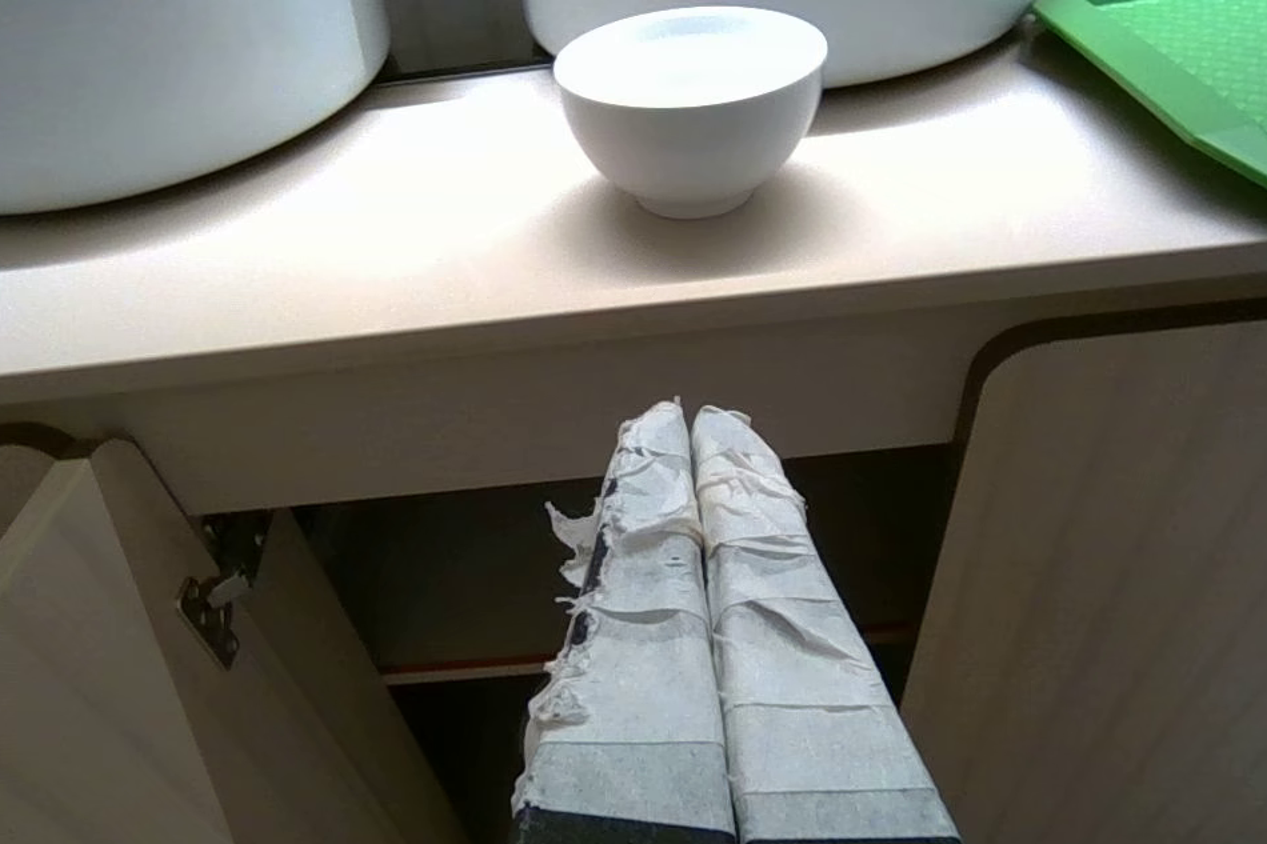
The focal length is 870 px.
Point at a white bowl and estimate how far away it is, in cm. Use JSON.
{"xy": [700, 51], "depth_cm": 39.4}
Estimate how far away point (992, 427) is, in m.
0.396
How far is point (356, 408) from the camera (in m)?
0.377
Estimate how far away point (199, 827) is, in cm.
44.5
